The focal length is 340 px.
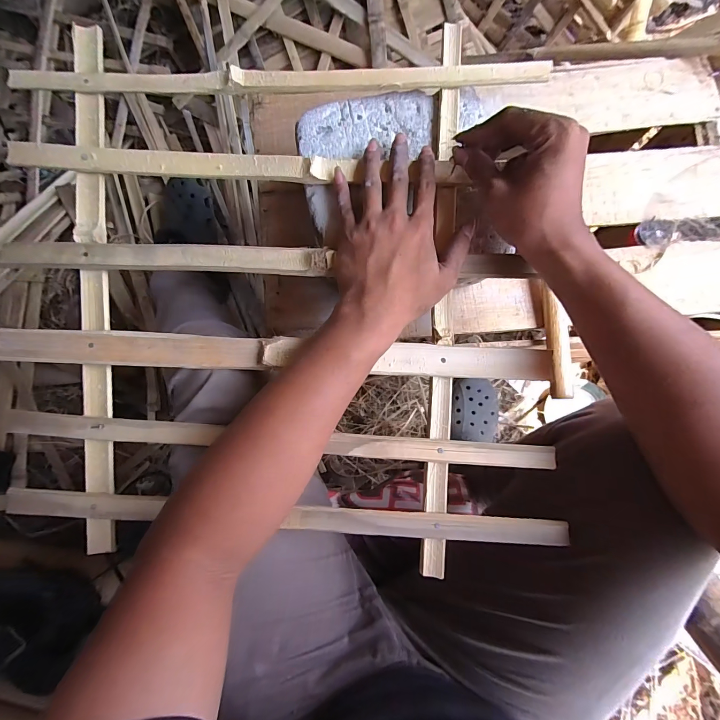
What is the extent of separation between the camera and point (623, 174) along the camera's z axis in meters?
0.453

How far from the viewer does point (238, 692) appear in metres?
0.288

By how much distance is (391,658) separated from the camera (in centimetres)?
33.8

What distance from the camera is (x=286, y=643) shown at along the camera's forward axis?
1.017ft

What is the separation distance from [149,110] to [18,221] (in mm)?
370

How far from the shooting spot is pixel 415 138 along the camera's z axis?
351 millimetres

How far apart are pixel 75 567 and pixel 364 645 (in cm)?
56.3

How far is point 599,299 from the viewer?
0.263 meters

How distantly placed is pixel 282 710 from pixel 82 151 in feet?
1.817

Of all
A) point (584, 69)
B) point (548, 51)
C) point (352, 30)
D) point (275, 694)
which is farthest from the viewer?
point (352, 30)

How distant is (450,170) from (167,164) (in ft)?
0.897

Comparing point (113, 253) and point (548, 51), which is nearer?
point (113, 253)

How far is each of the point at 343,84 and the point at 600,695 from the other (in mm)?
608

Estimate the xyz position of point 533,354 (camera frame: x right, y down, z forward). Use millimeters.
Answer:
(154, -5, 319)

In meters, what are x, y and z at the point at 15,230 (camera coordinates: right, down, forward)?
(-0.733, -0.275, 0.695)

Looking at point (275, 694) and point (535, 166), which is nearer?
point (535, 166)

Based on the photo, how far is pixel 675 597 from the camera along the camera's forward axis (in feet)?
0.926

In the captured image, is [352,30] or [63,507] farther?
[352,30]

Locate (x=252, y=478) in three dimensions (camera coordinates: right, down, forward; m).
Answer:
(-0.080, 0.087, 0.247)

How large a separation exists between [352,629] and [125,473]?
0.606 meters

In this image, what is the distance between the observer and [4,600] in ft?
1.858

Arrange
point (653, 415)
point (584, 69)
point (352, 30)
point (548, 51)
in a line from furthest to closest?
1. point (352, 30)
2. point (548, 51)
3. point (584, 69)
4. point (653, 415)

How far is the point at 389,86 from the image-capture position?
346mm
